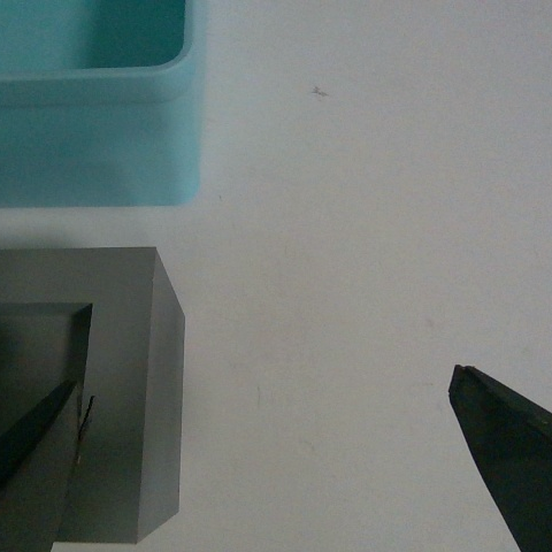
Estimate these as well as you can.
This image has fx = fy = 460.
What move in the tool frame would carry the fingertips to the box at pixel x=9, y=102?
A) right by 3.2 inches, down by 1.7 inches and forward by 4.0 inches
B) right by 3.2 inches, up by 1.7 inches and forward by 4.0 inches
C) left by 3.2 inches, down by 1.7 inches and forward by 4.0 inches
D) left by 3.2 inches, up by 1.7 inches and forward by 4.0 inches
D

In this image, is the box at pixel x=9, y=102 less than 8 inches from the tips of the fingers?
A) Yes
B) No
A

